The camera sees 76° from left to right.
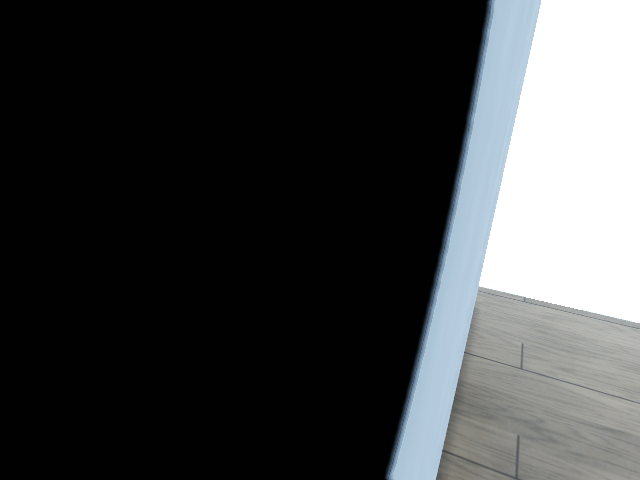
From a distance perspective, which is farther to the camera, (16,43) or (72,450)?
(72,450)

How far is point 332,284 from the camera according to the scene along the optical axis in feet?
1.03

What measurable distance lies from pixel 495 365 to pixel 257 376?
1953mm

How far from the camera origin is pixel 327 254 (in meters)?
0.29

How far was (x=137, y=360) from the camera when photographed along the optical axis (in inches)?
5.60

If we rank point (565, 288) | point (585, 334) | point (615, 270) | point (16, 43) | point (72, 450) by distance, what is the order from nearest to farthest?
point (16, 43)
point (72, 450)
point (585, 334)
point (615, 270)
point (565, 288)

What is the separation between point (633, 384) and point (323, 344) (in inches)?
82.91

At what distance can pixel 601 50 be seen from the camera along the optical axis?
562.9 cm

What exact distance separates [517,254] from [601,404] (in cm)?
607.0

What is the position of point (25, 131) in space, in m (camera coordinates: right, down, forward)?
(-0.068, -0.025, 0.095)

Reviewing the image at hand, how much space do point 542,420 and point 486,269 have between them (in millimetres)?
6421

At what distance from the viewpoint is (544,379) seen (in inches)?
72.39

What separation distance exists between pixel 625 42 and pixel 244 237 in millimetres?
7205

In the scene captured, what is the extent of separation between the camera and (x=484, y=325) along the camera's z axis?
2.17 m

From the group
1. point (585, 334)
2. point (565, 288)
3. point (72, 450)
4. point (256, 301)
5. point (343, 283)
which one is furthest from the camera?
point (565, 288)

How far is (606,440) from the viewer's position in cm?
157.0

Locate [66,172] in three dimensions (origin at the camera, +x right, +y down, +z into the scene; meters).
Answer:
(-0.065, -0.017, 0.106)

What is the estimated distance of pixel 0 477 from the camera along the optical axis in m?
0.11

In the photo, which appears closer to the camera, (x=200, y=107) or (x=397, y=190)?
(x=200, y=107)

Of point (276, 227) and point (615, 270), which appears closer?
point (276, 227)

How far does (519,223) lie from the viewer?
23.024 feet

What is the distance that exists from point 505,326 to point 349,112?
2.18 meters

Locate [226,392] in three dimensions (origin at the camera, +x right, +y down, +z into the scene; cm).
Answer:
(-4.6, 7.5, 20.2)
